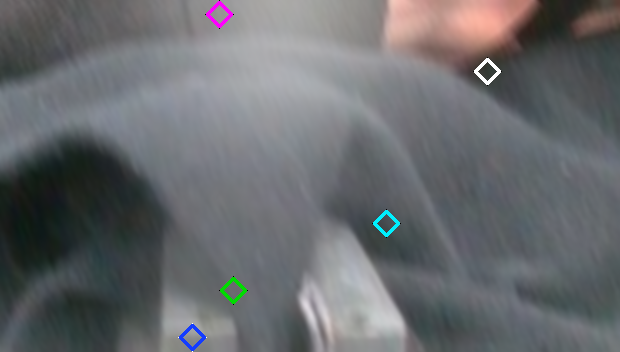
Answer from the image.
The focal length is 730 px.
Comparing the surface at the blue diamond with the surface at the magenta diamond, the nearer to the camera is the surface at the blue diamond.
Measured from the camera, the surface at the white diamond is 0.224 m away.
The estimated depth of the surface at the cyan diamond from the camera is 0.127 m.
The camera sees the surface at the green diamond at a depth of 0.083 m.
